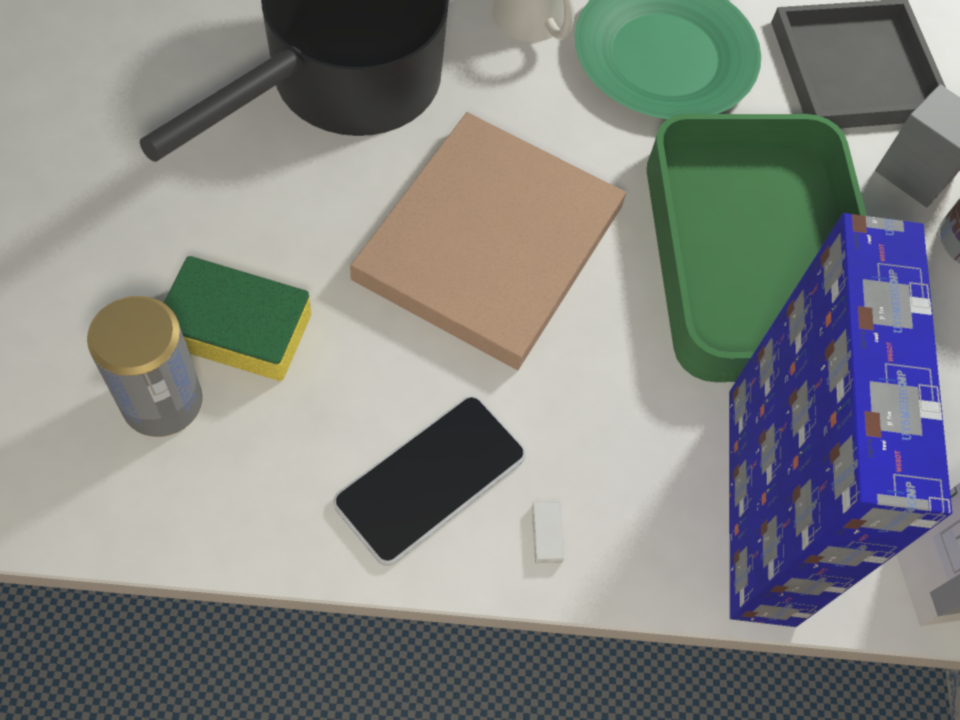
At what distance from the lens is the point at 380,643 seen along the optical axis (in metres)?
1.476

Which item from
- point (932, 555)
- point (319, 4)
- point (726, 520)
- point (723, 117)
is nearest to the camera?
point (932, 555)

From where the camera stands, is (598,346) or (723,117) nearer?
(598,346)

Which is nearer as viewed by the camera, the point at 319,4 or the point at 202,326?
the point at 202,326

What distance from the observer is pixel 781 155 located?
3.539 ft

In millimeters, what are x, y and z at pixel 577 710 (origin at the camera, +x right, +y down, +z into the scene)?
(128, 460, 1455)

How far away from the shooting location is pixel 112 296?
37.73 inches

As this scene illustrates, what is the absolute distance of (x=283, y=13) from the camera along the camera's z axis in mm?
1072

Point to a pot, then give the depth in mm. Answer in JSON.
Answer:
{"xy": [331, 85], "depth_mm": 992}

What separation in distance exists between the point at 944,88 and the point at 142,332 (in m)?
0.745

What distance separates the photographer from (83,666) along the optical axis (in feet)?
4.706

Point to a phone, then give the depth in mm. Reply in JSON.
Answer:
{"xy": [428, 480], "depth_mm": 894}

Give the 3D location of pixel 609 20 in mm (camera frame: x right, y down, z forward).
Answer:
(132, -347, 1134)

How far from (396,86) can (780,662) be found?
3.138 feet

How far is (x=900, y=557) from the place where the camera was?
896mm

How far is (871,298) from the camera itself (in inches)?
27.14

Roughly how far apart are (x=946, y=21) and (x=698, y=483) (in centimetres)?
61.9

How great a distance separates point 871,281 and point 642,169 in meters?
0.401

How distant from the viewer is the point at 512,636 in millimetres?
1493
